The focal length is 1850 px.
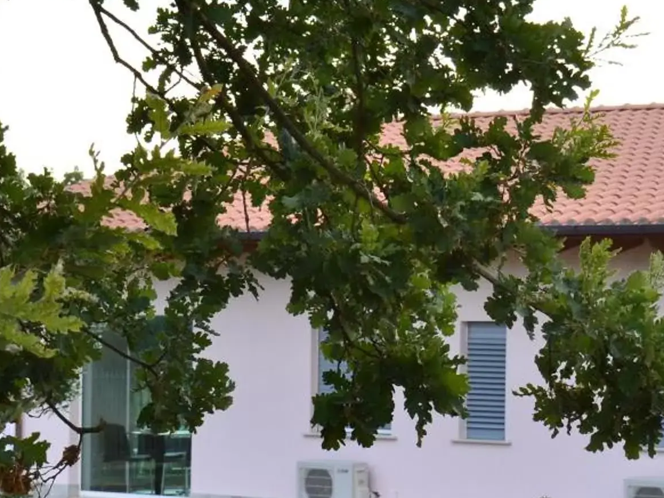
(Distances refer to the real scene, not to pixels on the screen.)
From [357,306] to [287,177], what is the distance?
0.50 m

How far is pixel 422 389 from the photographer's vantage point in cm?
502

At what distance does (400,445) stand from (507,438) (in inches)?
58.9

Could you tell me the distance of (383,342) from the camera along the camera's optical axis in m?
5.12

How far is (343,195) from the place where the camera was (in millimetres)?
5107

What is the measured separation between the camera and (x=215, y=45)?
586 centimetres

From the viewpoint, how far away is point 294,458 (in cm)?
2124

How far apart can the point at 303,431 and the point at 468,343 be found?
2.43 metres

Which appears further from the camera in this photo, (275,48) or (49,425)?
(49,425)

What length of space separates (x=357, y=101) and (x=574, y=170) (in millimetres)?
740

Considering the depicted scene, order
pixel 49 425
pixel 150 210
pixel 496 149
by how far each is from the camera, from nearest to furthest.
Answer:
pixel 150 210, pixel 496 149, pixel 49 425

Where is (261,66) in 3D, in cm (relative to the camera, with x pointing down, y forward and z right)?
(-57, 582, -22)

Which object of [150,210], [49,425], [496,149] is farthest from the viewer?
[49,425]

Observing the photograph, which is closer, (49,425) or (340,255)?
(340,255)

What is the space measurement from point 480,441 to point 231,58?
1426 cm

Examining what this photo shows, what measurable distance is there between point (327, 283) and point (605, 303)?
755mm

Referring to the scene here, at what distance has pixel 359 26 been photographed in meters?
5.31

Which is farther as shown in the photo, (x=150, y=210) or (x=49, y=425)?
(x=49, y=425)

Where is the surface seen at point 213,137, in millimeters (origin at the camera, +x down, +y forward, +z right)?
(-338, 5696, -357)

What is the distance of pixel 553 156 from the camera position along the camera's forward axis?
16.0ft

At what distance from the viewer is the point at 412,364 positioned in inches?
198

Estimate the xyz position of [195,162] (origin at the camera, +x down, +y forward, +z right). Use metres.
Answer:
(-0.21, 4.59, -0.33)

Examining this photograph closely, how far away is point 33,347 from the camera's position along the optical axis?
2.98 metres
